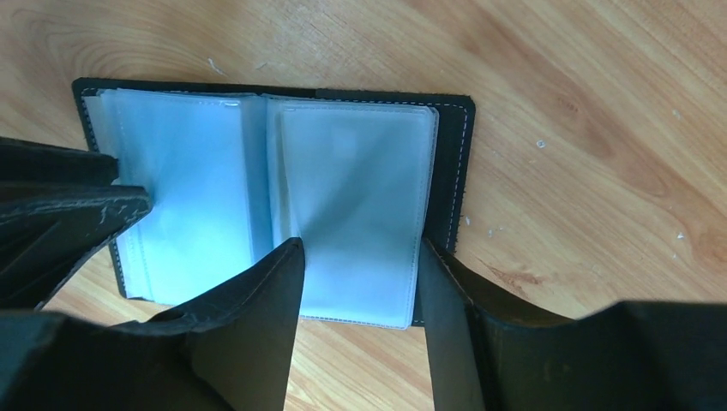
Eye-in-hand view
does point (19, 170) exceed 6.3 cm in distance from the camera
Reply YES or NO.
YES

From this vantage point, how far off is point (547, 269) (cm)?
15.6 cm

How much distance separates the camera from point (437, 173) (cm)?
14.3 cm

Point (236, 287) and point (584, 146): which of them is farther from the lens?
point (584, 146)

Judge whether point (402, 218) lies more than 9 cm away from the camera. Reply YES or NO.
YES

